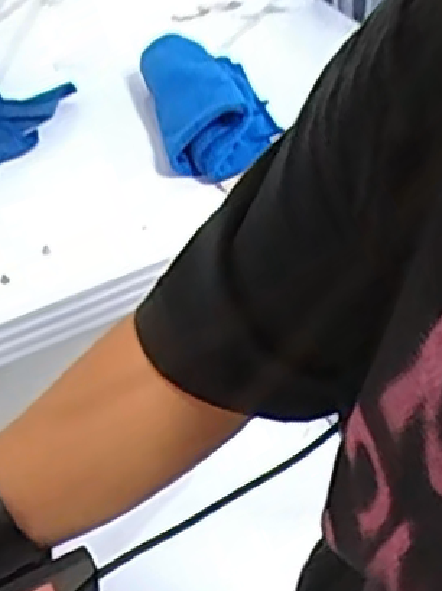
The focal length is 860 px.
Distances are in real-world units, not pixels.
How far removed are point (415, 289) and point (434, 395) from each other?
0.04m

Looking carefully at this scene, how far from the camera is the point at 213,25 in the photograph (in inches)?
45.16

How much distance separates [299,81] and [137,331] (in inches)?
32.04

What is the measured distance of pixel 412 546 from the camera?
12.93 inches

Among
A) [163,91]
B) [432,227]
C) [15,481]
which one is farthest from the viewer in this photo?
[163,91]

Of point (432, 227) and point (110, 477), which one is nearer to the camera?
point (432, 227)

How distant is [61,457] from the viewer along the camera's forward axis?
0.42 m

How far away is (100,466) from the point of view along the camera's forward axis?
0.42 meters

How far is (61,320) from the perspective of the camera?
76.3 cm

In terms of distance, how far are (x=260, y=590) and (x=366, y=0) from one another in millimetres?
879

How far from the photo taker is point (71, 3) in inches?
39.88

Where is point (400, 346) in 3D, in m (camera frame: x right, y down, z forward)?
(0.069, 0.020, 0.330)

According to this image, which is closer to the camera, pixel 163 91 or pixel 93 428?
pixel 93 428

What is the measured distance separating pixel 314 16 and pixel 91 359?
2.730ft

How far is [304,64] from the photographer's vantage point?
1.18 m

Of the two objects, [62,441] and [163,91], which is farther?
[163,91]

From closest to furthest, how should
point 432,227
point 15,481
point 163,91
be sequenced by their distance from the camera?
1. point 432,227
2. point 15,481
3. point 163,91

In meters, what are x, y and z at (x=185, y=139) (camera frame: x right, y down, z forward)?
(-0.033, -0.146, 0.829)

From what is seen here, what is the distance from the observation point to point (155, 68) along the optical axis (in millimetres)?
928

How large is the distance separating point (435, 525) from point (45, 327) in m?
0.50

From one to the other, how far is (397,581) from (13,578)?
7.52 inches

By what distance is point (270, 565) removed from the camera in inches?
52.41

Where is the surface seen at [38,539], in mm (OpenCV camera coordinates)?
(-93, 124, 428)
